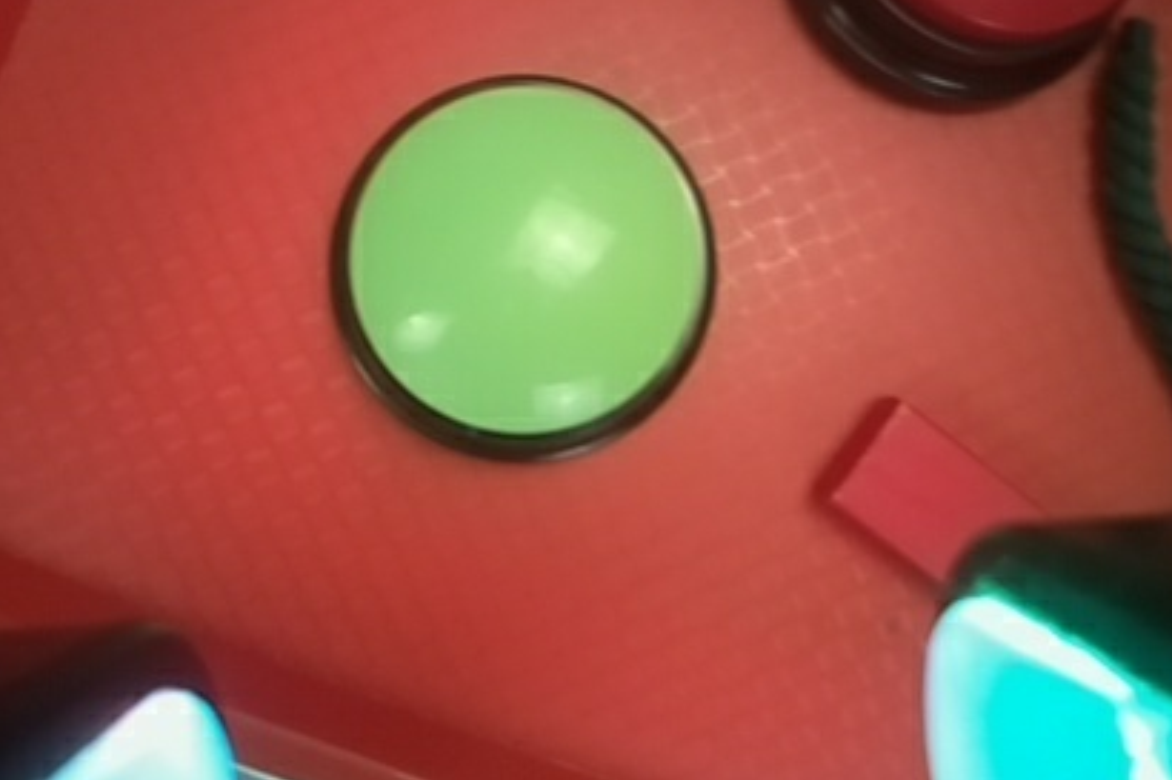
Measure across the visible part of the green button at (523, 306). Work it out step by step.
Physical size ≈ 7.8 cm
Edges: (523, 78), (523, 458)
Apparent size = 458 - 78 = 380 px
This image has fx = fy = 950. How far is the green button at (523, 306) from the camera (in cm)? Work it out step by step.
Distance = focal length * physical size / apparent size = 950 * 7.8 / 380 = 19.5 cm
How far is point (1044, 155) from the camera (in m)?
0.23
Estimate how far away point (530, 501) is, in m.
0.22
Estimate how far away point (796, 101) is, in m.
0.22
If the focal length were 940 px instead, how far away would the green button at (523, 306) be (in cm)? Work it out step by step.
Distance = focal length * physical size / apparent size = 940 * 7.8 / 380 = 19.3 cm
